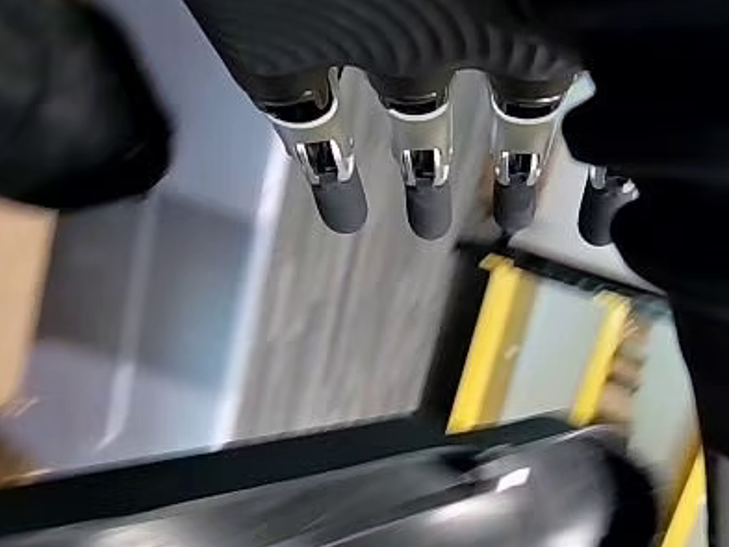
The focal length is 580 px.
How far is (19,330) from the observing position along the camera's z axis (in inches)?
19.65

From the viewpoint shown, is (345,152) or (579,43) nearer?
(579,43)

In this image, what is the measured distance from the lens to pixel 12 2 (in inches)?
16.34

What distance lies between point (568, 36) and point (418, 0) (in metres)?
0.022

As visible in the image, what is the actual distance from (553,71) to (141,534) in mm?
159

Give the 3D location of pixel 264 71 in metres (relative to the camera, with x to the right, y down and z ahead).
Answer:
(-0.015, -0.031, 0.099)

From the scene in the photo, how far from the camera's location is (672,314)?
0.060 metres

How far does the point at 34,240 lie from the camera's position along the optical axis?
19.35 inches

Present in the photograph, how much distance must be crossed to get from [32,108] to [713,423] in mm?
479

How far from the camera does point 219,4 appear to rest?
83 millimetres

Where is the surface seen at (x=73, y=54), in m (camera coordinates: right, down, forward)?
(-0.195, -0.147, 0.459)

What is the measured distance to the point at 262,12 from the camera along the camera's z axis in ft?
0.272

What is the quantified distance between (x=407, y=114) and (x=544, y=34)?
8.6cm

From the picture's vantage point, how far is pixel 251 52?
0.094m

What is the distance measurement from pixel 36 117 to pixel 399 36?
1.422ft

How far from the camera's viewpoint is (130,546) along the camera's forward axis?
16.9cm

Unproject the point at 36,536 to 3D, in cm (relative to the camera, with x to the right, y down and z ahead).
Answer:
(-8.3, 6.8, 15.8)

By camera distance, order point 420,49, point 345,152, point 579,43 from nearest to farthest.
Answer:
point 579,43
point 420,49
point 345,152

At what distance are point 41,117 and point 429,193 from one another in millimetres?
365

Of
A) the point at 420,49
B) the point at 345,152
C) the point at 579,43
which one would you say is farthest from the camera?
the point at 345,152

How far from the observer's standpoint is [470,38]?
7.9cm
